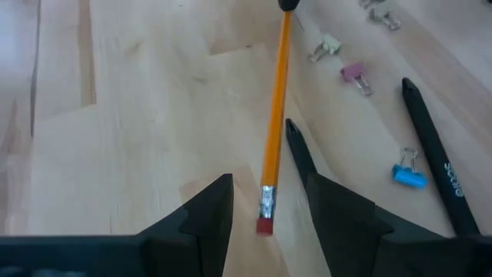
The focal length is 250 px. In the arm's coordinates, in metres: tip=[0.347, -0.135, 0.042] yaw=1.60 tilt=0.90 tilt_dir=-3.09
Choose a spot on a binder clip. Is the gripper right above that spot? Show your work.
Binder clip: at (407, 176)
Where the gripper would land: (268, 207)
Error right in the image ~ 0.077 m
Error up in the image ~ 0.014 m
Image right, in the arm's axes = (cos(yaw), sin(yaw)) = (cos(1.60), sin(1.60)) = (-0.029, 1.000)
Image up, in the arm's axes = (-sin(yaw), cos(yaw)) = (-1.000, -0.029)
Move = error right * image right + error up * image up = 0.077 * (-0.029, 1.000) + 0.014 * (-1.000, -0.029) = (-0.016, 0.077) m
Target = tip + move = (0.347, -0.135) + (-0.016, 0.077) = (0.331, -0.058) m
Length of the move = sqrt((-0.016)**2 + 0.077**2) = 0.079 m
Lined up (within 0.02 m)? 0.079 >= 0.02, so no
